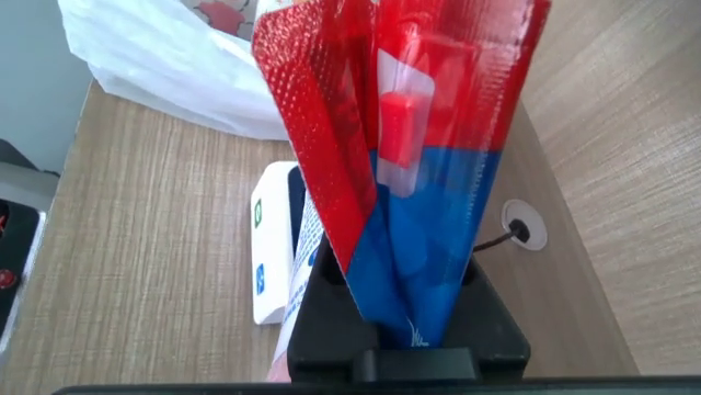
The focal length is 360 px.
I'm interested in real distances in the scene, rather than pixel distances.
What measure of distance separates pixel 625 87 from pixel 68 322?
489mm

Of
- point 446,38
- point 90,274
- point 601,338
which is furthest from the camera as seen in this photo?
point 601,338

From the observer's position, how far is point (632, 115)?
0.344m

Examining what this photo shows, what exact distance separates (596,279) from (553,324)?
0.085 meters

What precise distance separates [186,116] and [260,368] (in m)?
0.196

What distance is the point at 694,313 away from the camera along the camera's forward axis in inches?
11.31

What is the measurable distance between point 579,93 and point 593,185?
0.103 m

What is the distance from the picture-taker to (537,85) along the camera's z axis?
1.424ft

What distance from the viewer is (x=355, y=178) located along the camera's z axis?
61mm

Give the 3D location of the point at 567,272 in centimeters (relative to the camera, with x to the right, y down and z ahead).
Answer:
(21.2, 7.3, 34.5)

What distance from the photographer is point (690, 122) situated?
309mm

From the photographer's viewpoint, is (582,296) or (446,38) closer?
(446,38)

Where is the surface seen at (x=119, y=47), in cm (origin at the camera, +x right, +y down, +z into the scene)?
(-15.7, -10.3, 24.3)

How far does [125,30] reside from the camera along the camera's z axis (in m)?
0.233

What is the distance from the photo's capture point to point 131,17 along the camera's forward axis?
0.225 meters

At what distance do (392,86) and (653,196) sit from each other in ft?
1.249

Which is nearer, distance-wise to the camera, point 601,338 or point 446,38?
point 446,38

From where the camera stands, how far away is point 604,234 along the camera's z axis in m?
0.355

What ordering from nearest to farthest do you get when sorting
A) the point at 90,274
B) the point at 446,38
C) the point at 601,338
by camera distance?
the point at 446,38, the point at 90,274, the point at 601,338

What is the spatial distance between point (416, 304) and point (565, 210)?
0.384m

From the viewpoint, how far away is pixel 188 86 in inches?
10.28

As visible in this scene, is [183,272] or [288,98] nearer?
[288,98]

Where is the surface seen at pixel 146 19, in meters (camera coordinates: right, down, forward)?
(-0.129, -0.113, 0.225)
